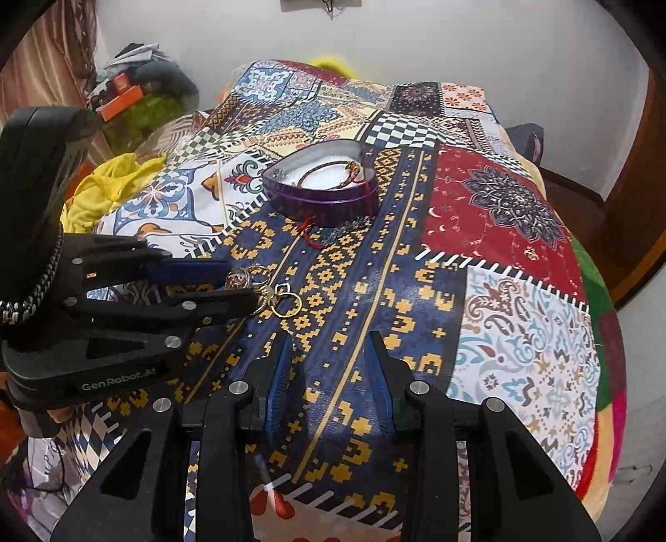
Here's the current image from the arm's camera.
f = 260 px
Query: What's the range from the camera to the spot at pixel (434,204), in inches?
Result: 7.8 in
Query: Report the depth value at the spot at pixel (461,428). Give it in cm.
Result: 6.1 cm
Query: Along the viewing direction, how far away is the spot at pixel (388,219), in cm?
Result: 19.3 cm
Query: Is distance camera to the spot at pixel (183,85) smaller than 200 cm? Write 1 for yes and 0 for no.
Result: 1
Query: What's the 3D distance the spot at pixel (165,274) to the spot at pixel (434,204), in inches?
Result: 8.2 in
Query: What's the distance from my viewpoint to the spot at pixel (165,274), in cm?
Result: 13.7 cm
